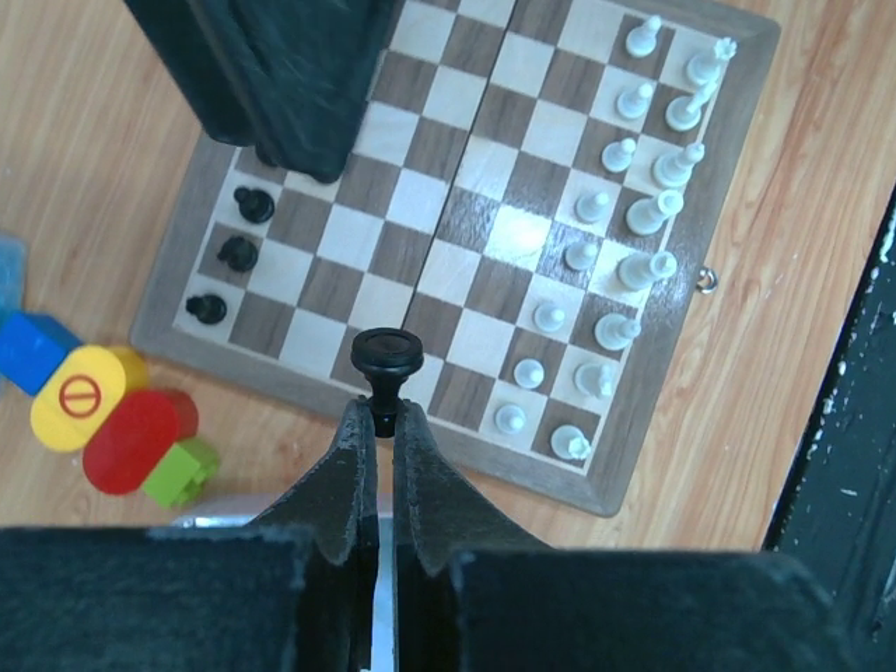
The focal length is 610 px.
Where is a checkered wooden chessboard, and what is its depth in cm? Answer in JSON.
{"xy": [417, 248], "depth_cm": 33.3}
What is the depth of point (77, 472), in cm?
36.2
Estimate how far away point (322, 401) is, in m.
0.332
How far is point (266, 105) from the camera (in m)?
0.095
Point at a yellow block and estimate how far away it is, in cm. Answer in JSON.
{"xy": [100, 374], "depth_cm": 33.1}
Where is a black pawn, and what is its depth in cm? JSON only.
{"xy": [256, 203], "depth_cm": 32.4}
